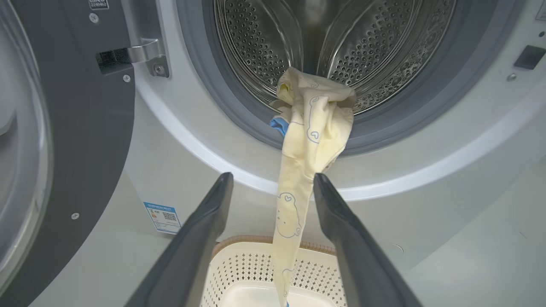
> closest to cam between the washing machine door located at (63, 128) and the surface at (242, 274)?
washing machine door located at (63, 128)
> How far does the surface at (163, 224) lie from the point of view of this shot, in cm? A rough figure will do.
43
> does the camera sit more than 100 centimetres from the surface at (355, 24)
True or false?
false
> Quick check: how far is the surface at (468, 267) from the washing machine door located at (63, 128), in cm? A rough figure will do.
78
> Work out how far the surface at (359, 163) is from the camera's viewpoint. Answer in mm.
307
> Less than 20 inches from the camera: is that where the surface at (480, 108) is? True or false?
true
